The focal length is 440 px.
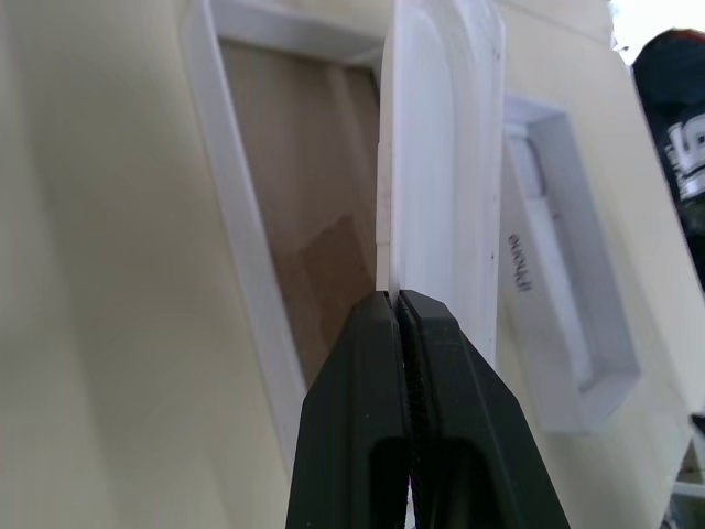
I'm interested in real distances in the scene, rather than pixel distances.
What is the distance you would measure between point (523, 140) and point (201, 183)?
28.5 cm

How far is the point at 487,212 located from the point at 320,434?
0.416 ft

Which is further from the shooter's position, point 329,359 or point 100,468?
point 100,468

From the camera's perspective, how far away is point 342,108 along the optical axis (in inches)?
9.32

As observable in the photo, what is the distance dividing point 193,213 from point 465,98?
0.115m

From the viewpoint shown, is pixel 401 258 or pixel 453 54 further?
pixel 453 54

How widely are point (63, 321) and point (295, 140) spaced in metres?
0.125

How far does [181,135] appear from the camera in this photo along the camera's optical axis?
0.176m

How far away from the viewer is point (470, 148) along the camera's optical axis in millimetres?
167

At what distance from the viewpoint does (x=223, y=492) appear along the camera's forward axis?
15.2 centimetres

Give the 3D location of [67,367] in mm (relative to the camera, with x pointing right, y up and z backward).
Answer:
(-90, -32, -135)

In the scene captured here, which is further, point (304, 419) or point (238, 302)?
point (238, 302)

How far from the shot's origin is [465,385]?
0.065 metres

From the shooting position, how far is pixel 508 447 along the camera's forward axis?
59 mm

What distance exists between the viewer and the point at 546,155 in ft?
1.225

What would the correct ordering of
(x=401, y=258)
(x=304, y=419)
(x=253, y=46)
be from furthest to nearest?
(x=253, y=46)
(x=401, y=258)
(x=304, y=419)

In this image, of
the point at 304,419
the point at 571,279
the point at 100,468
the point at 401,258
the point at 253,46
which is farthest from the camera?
the point at 571,279

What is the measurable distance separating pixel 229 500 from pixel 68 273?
0.313ft

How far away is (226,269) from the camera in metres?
0.173

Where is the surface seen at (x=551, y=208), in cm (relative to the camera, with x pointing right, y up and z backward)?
(16.8, 4.9, -36.7)

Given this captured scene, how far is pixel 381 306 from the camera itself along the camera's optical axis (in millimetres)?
84

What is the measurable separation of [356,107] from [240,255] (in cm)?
12.0

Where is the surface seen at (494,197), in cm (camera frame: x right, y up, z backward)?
(5.4, 2.6, -16.7)
